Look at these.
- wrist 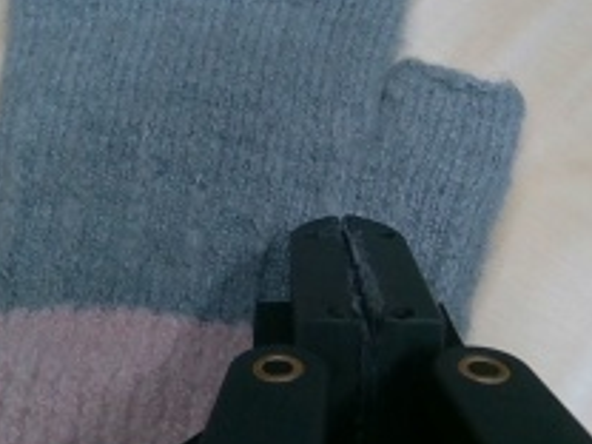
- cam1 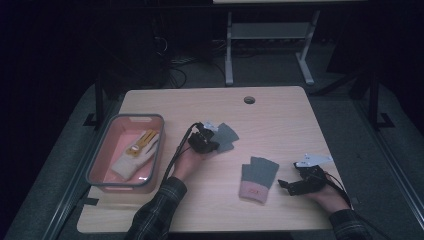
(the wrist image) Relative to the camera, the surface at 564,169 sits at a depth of 13 centimeters.
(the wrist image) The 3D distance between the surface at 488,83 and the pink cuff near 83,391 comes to 11 centimeters.
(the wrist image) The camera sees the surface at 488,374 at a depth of 7 centimeters.
